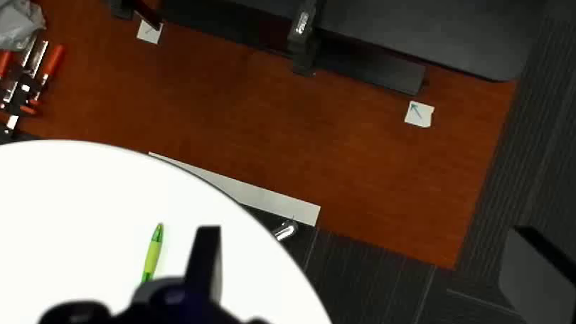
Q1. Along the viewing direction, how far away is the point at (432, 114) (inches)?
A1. 51.8

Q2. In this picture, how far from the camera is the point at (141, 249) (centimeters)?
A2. 50.9

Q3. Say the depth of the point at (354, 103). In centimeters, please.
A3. 132.1

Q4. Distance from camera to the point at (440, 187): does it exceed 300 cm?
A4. no

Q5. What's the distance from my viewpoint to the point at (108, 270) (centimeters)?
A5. 51.0

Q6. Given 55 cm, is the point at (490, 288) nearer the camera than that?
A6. no

